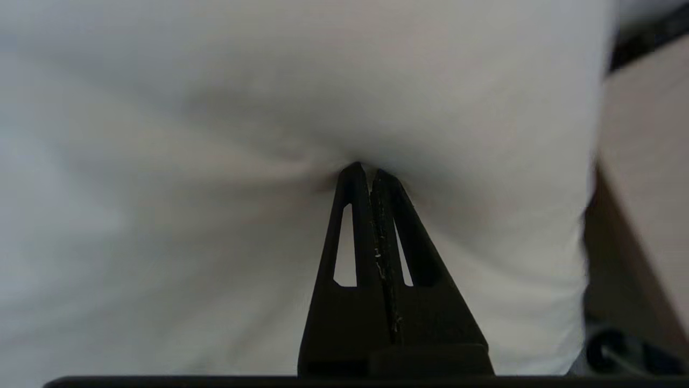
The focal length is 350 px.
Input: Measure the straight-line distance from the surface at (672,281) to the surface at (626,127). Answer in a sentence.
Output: From the surface at (672,281) to the surface at (626,127) it is 8.9 cm.
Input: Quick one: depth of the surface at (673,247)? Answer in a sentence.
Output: The distance from the camera to the surface at (673,247) comes out to 19.4 cm.
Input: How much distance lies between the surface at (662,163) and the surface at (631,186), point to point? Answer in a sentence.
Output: distance from the surface at (662,163) to the surface at (631,186) is roughly 2.0 cm
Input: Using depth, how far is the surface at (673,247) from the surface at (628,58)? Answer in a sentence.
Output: The distance separating the surface at (673,247) and the surface at (628,58) is roughly 11.0 cm.
